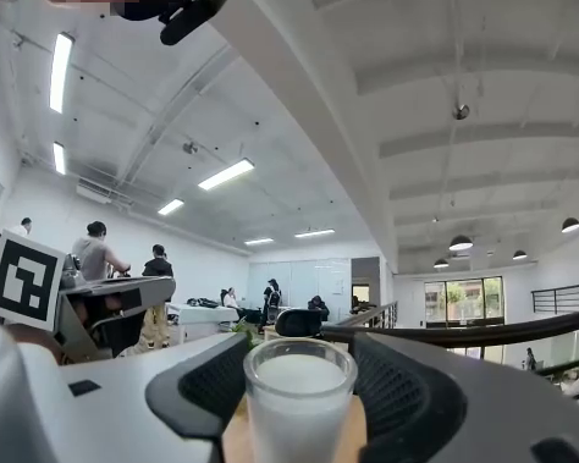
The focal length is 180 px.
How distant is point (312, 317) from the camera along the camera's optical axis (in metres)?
1.002

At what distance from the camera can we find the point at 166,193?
16.680 ft

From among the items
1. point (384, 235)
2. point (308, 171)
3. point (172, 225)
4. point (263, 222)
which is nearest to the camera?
point (384, 235)

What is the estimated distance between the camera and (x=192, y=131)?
9.615ft

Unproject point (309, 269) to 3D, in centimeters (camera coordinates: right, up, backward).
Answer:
(72.2, -136.3, -650.9)

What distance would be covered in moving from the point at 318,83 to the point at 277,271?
6638mm

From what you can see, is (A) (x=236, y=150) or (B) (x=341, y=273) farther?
(B) (x=341, y=273)

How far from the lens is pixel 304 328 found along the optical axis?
0.974 m

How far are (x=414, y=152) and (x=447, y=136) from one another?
0.708 meters

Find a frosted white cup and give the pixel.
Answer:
[298,417]

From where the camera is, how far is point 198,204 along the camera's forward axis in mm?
5781

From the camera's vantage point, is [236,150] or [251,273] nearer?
[236,150]

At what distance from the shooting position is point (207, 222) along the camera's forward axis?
650.4cm

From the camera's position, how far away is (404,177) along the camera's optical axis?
149.13 inches

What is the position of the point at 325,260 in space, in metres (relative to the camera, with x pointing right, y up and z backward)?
(1.258, -1.022, -6.302)

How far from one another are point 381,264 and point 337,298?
1.820 meters

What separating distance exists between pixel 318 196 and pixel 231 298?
4.199 metres

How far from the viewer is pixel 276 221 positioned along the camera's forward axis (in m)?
6.746
